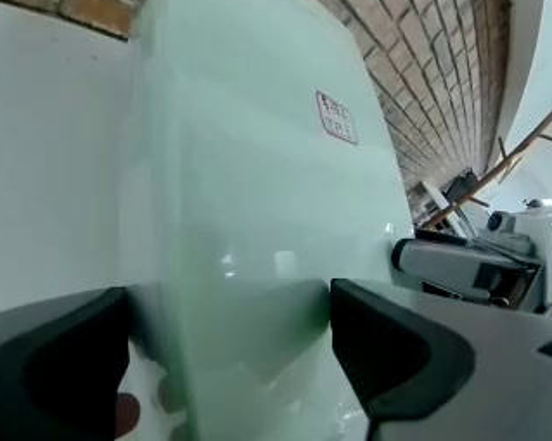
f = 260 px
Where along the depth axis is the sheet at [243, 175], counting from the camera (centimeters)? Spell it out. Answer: nine centimetres
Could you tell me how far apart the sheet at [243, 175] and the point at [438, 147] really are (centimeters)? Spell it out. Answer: one hundred sixty centimetres
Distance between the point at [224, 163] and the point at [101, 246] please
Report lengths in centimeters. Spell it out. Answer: thirteen centimetres
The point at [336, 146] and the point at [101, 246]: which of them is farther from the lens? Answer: the point at [101, 246]
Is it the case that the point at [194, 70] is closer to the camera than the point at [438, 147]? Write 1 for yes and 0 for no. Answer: 1
